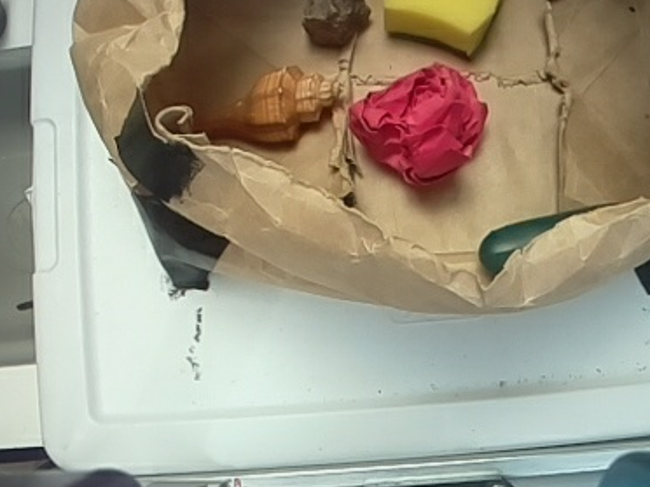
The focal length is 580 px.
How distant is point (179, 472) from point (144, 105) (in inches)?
7.42

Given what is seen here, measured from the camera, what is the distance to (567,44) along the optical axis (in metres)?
0.30

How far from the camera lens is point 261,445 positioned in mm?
281

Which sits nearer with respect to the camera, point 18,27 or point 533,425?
point 533,425

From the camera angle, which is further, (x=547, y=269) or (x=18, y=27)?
(x=18, y=27)

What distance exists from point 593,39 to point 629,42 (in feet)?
0.07

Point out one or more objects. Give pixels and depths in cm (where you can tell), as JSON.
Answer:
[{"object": "white tabletop", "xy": [437, 383], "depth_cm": 27.8}, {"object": "pickle", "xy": [525, 238]}]

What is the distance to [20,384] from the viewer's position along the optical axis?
322 mm

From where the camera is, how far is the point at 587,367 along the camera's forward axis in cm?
27.2

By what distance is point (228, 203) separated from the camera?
0.18 m

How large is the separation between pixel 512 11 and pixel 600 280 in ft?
0.62

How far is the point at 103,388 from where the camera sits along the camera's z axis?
11.58 inches

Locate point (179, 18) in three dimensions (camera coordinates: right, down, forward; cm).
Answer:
(-5.3, -8.1, 21.6)

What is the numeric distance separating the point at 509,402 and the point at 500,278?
142 millimetres

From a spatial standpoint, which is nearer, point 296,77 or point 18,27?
point 296,77

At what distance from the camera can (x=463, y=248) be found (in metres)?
0.28

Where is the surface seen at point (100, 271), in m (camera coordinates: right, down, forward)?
(-0.118, 0.014, 0.306)

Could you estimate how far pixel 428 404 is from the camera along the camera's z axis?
10.90 inches
